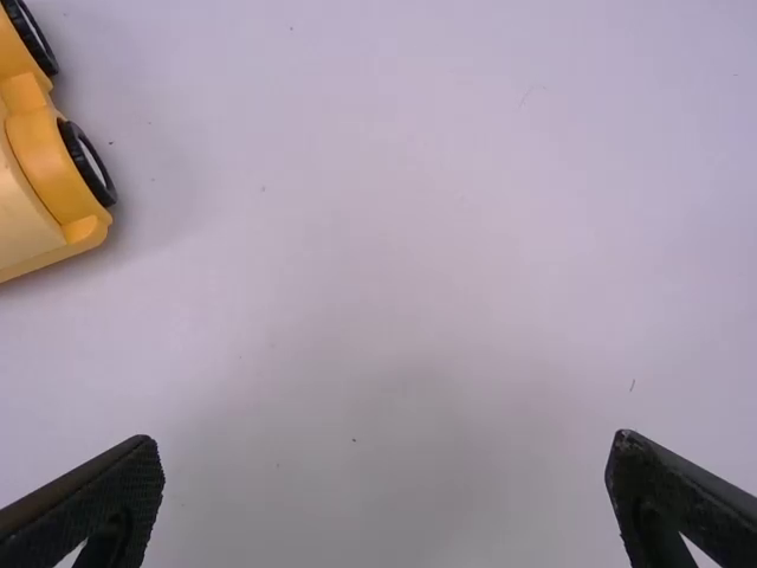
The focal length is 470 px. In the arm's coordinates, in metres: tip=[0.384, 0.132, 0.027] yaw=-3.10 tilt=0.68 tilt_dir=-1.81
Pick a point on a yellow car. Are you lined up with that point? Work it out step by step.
Yellow car: at (59, 194)
Going straight down, the gripper lands at: (341, 429)
Offset right in the picture ≈ -0.083 m
Offset up in the picture ≈ 0.069 m
Picture right, in the arm's axes = (cos(yaw), sin(yaw)) = (cos(-3.10), sin(-3.10)) = (-0.999, -0.042)
Picture up, in the arm's axes = (-sin(yaw), cos(yaw)) = (0.042, -0.999)
Move = offset right × picture right + offset up × picture up = -0.083 × (-0.999, -0.042) + 0.069 × (0.042, -0.999) = (0.086, -0.065) m
Target = tip + move = (0.384, 0.132) + (0.086, -0.065) = (0.470, 0.067) m
Length of the move = √(0.086² + (-0.065)²) = 0.108 m
Lined up (within 0.02 m)? 0.108 ≥ 0.02, so no
